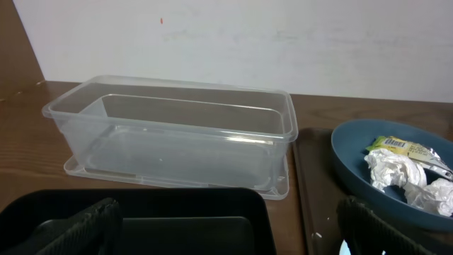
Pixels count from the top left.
Where does the blue plate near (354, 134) sit, left or right, with respect to the gripper?
Answer:
Right.
Robot, how far forward along the gripper's axis is the blue plate from your fingertips? (in centimetres) Round it. Say it as you would aloud.
Answer:
Twenty-seven centimetres.
